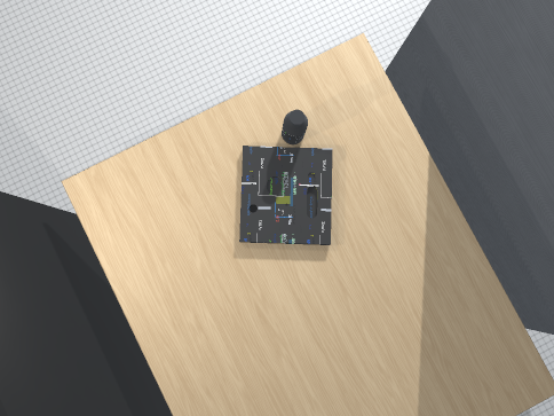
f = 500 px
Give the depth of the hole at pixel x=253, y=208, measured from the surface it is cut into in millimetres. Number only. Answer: 16
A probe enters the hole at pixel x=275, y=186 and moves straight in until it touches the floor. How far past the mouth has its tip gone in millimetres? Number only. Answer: 6
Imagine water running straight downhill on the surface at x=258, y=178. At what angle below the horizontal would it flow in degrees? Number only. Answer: 0
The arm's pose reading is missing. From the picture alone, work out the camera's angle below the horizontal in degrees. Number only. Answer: 83
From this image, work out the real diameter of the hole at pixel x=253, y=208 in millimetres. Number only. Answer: 17
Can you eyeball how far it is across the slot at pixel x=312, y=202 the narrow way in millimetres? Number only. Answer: 22
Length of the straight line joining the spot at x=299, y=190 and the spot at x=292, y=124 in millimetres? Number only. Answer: 148
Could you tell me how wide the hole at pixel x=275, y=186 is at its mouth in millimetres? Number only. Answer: 40
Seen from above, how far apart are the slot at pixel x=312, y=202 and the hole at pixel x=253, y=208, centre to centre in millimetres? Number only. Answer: 124
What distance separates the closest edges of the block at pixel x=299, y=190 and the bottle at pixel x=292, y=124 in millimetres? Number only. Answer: 11
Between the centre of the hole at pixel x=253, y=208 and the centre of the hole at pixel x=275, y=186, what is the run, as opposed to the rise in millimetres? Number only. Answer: 67
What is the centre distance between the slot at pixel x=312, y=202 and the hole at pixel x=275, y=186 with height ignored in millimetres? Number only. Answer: 83
